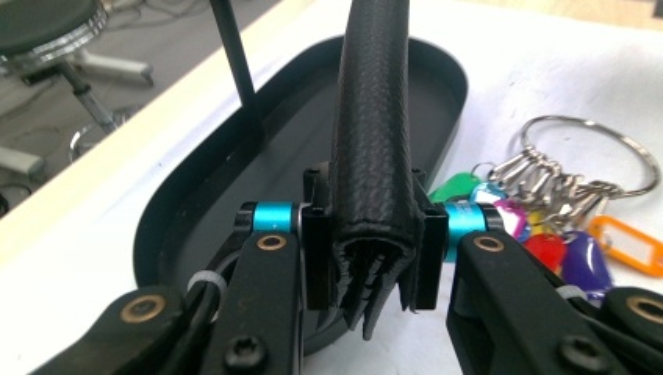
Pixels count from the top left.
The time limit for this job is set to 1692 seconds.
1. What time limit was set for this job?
1692 seconds
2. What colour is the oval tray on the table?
The oval tray is black.
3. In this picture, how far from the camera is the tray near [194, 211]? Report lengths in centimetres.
It's 24.0 centimeters away.
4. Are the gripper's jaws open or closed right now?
The jaws are closed around a black, textured item, which keeps them slightly apart.
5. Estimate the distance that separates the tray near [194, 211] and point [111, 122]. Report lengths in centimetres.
I get 99.3 centimeters.
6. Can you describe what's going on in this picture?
A robot gripper is holding a black, textured item that looks like a wallet or case over a white-topped table. Behind it is a black oval tray with an upright post, and to the right is a metal ring with clips and colourful tags. A round stool stands on the floor in the background.
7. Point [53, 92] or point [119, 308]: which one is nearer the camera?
Point [119, 308], I think.
